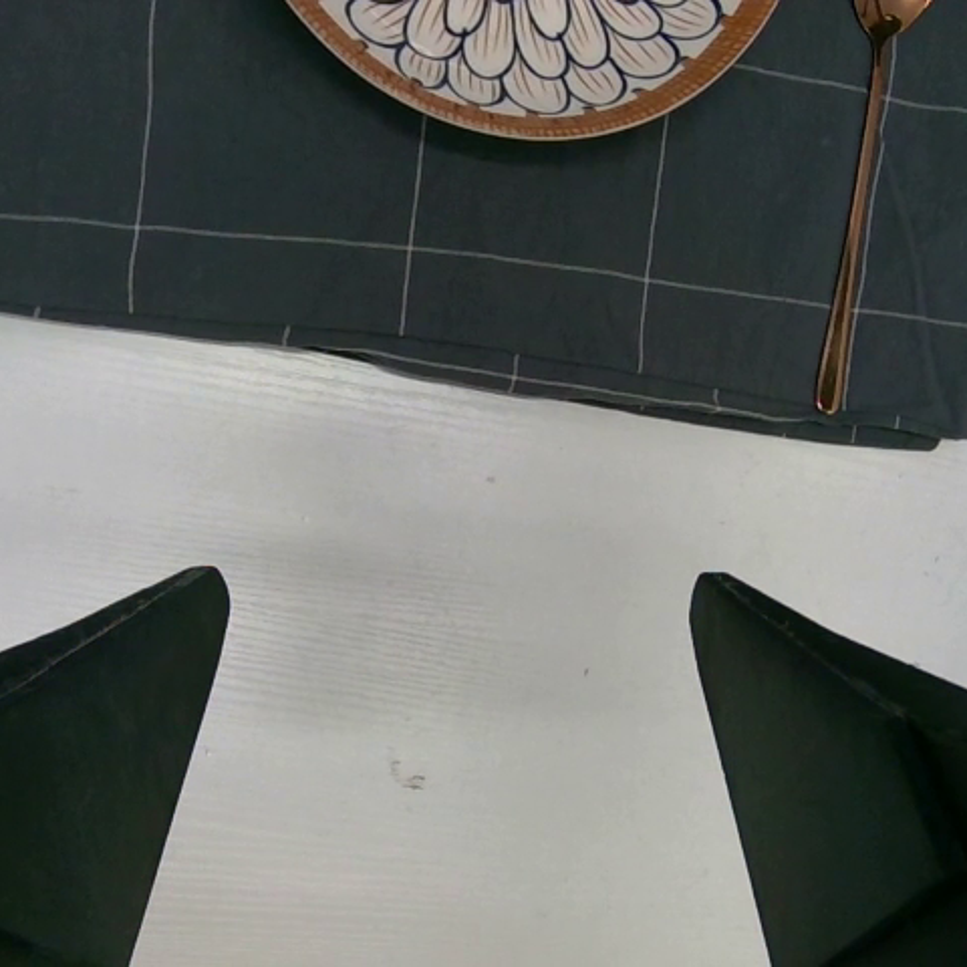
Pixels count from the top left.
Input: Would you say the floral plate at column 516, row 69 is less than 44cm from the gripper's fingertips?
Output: yes
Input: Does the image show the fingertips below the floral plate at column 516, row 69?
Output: yes
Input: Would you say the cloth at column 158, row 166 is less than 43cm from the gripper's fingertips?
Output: yes
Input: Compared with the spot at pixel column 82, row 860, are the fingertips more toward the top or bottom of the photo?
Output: top
